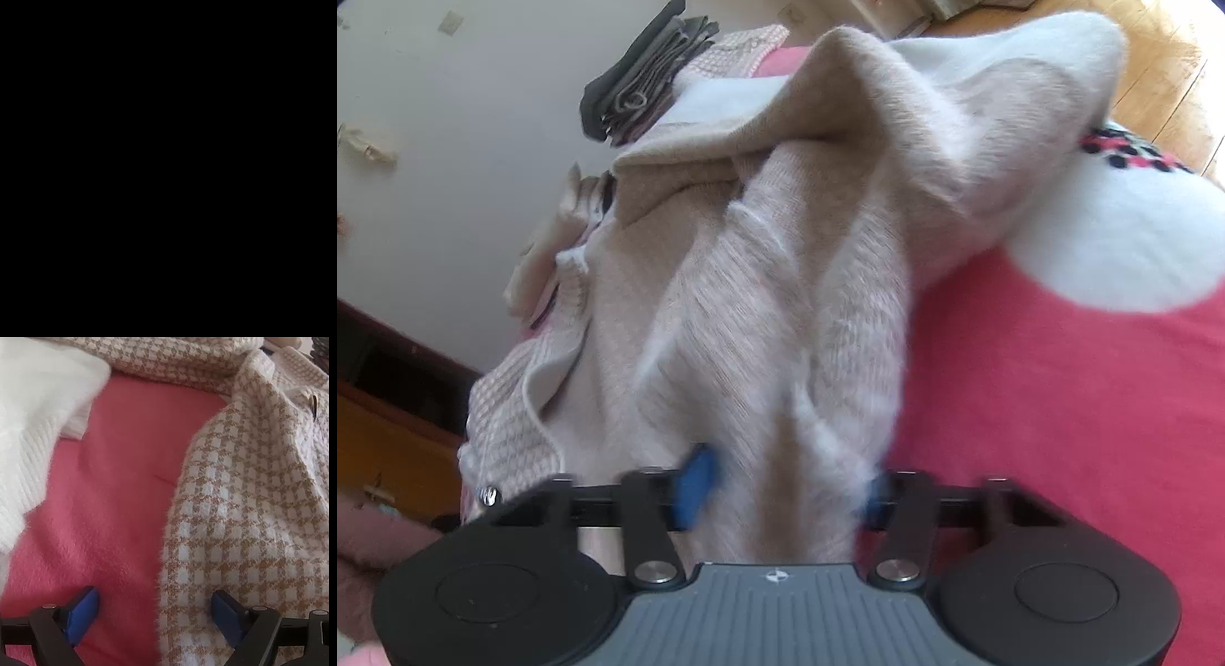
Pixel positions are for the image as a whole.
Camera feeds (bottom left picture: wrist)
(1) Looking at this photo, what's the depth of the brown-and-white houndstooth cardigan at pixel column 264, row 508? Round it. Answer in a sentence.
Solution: The estimated depth of the brown-and-white houndstooth cardigan at pixel column 264, row 508 from the camera is 7 in.
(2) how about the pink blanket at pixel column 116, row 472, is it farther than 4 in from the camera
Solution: yes
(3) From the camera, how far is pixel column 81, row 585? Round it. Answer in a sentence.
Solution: In camera coordinates, pixel column 81, row 585 has a depth of 6 in.
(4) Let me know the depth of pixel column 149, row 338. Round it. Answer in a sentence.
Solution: Pixel column 149, row 338 is at a depth of 11 in.
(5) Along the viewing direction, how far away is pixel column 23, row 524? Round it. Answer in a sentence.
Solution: Along the camera's viewing axis, pixel column 23, row 524 is 6 in out.
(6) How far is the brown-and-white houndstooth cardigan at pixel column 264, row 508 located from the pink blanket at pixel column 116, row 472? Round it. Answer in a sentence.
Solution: The pink blanket at pixel column 116, row 472 lies at a distance from the brown-and-white houndstooth cardigan at pixel column 264, row 508 of about 4 in.
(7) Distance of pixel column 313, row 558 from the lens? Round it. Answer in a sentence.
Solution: Pixel column 313, row 558 is at a depth of 5 in.
